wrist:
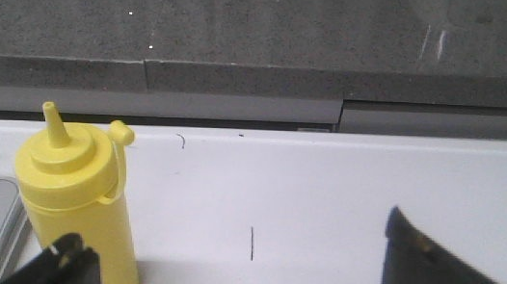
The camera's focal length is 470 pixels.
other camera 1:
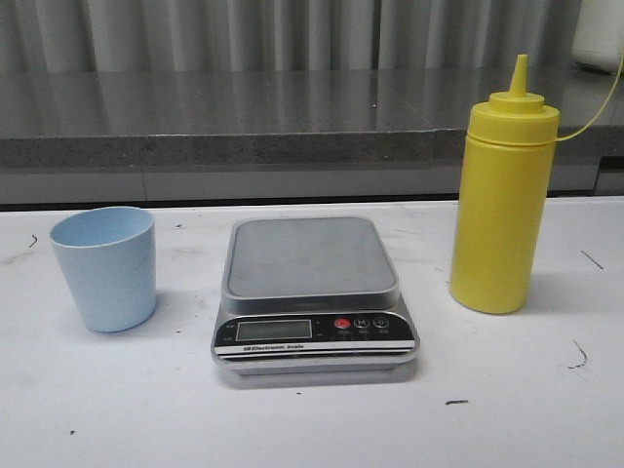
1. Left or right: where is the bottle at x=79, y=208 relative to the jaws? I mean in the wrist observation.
left
